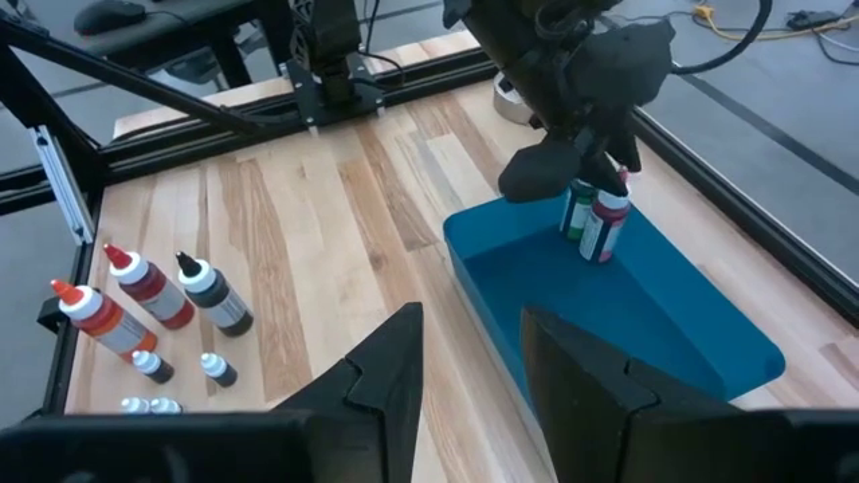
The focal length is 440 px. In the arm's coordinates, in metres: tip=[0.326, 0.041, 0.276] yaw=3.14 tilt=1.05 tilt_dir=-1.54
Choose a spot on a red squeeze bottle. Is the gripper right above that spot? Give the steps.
Red squeeze bottle: at (144, 282)
Where the gripper would land: below the picture
Gap right in the picture: about -0.291 m
Gap up in the picture: about 0.173 m
Picture right, in the arm's axes = (cos(yaw), sin(yaw)) = (cos(3.14), sin(3.14)) = (-1.000, 0.002)
Picture up, in the arm's axes = (-sin(yaw), cos(yaw)) = (-0.002, -1.000)
Move = gap right * picture right + gap up * picture up = -0.291 * (-1.000, 0.002) + 0.173 * (-0.002, -1.000) = (0.291, -0.174) m
Goal = tip + move = (0.326, 0.041) + (0.291, -0.174) = (0.617, -0.133) m
Distance to move = sqrt(0.291^2 + (-0.174)^2) = 0.339 m
Lined up (within 0.02 m)? 0.339 >= 0.02, so no
